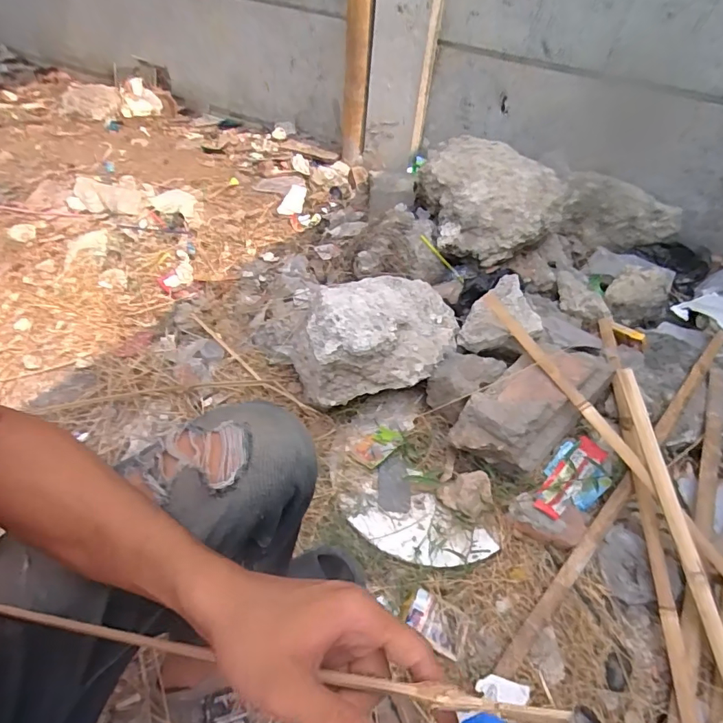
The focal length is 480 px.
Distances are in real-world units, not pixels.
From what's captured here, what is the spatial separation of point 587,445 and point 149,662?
83.9 centimetres

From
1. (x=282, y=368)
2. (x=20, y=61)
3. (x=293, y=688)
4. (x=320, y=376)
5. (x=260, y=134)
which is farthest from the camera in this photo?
(x=20, y=61)

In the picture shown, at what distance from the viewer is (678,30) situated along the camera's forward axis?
1131mm

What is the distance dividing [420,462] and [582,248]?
0.82m

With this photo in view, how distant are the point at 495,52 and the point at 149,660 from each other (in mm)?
1578

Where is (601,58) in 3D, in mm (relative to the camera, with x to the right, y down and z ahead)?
(617, -782, 1231)

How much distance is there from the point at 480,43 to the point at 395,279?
2.619 feet

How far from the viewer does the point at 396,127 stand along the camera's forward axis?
59.81 inches

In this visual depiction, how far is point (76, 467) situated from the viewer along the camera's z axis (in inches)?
13.63

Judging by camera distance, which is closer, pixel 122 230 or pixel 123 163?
pixel 122 230

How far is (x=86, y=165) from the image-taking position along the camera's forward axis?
149.0 centimetres

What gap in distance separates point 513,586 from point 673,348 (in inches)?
26.24

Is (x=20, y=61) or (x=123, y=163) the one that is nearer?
(x=123, y=163)

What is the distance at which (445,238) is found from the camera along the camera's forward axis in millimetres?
1179

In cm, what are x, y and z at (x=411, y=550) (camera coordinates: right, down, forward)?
(8.6, 32.7, 82.5)

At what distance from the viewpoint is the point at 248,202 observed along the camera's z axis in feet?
4.81

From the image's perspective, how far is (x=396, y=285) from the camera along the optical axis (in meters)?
1.04

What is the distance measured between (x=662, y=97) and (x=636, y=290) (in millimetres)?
506

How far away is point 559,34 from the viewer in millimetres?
1230

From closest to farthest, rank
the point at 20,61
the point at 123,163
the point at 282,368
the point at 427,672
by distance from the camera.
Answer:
the point at 427,672 → the point at 282,368 → the point at 123,163 → the point at 20,61

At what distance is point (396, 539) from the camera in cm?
84.0

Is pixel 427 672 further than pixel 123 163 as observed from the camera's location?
No

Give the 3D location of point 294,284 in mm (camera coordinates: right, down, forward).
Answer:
(-174, -199, 1241)
